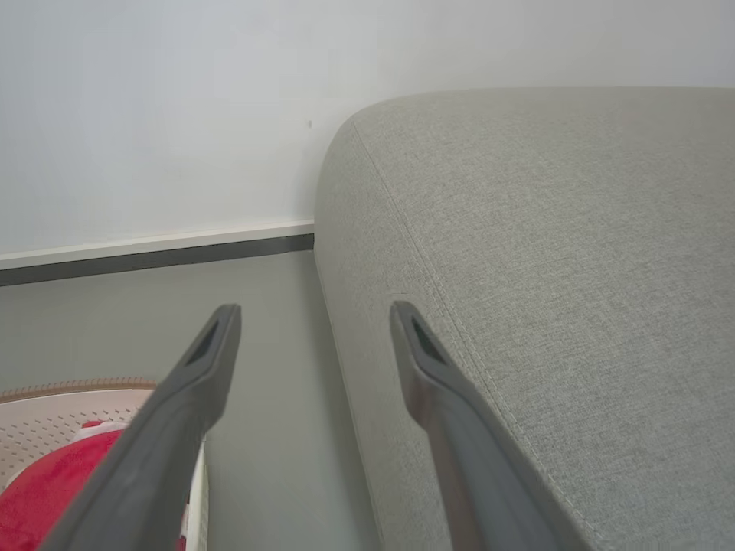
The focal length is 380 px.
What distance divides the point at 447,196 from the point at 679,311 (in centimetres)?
17.5

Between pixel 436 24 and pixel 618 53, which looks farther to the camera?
pixel 618 53

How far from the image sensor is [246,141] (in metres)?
0.584

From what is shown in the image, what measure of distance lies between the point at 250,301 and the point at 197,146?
26.2 centimetres

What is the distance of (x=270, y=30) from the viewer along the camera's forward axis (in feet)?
1.636

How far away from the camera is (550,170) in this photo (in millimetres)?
335

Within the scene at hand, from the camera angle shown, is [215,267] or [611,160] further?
[215,267]

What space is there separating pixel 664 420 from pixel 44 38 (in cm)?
69.5

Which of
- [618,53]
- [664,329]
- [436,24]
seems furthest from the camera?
[618,53]

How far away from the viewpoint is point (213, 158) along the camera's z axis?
585 millimetres

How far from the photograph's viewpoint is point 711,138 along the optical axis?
0.378 m

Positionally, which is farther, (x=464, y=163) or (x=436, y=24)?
(x=436, y=24)

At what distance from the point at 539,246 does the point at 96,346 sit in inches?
24.84

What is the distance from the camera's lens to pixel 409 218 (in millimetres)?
330

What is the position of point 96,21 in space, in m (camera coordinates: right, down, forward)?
(-0.327, -0.310, 0.435)

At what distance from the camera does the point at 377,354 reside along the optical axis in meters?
0.309

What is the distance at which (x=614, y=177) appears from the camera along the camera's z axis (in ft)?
1.068

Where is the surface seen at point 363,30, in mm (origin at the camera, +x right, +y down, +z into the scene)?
(-7, -330, 532)

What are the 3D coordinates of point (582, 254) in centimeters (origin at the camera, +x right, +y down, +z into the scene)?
(14.5, -1.4, 27.1)

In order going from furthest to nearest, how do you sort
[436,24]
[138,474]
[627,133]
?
[436,24] → [627,133] → [138,474]

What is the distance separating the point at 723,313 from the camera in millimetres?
237

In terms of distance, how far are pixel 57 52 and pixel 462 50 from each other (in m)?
0.543

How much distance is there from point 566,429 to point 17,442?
55.3 cm
